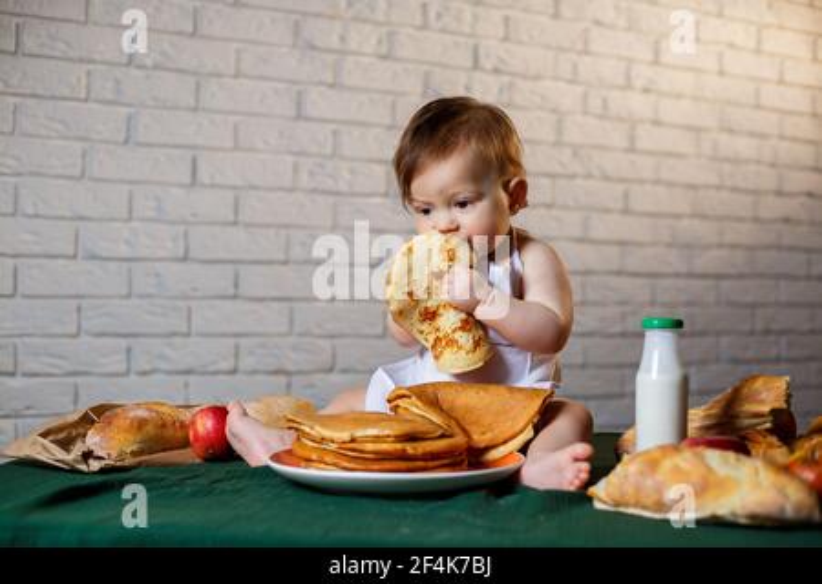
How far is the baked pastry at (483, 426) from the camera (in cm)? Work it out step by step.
Edges: (387, 402), (540, 415)
Real span ~ 20.4 cm
Span in pixels = sqrt((540 - 387)**2 + (415 - 402)**2) = 154 px
Focal length ~ 910 px
Depth = focal length * real span / span in pixels = 910 * 20.4 / 154 = 120.5 cm
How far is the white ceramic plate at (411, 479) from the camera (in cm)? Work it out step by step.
Edges: (269, 468), (519, 470)
Real span ~ 27.5 cm
Span in pixels = sqrt((519 - 269)**2 + (470 - 468)**2) = 250 px
Depth = focal length * real span / span in pixels = 910 * 27.5 / 250 = 100.1 cm
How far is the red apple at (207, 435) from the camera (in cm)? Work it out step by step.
Edges: (210, 404), (209, 460)
Real span ~ 8.5 cm
Span in pixels = sqrt((210 - 209)**2 + (460 - 404)**2) = 56 px
Depth = focal length * real span / span in pixels = 910 * 8.5 / 56 = 138.1 cm
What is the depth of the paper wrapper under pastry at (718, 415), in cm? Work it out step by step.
Edges: (621, 435), (797, 432)
Real span ~ 24.0 cm
Span in pixels = sqrt((797 - 621)**2 + (435 - 432)**2) = 176 px
Depth = focal length * real span / span in pixels = 910 * 24.0 / 176 = 124.1 cm
